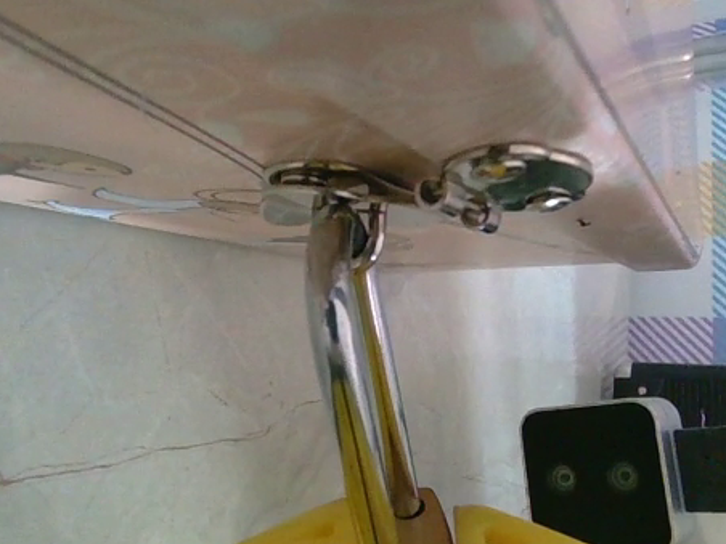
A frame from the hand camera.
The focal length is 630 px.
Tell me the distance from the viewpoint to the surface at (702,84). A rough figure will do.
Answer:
27 inches
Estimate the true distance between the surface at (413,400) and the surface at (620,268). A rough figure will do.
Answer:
16 inches
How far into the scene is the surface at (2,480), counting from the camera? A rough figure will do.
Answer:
4 inches
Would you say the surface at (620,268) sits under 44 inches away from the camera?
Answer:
yes
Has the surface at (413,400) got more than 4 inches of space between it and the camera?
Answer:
yes
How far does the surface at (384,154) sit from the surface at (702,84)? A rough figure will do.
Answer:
30 inches
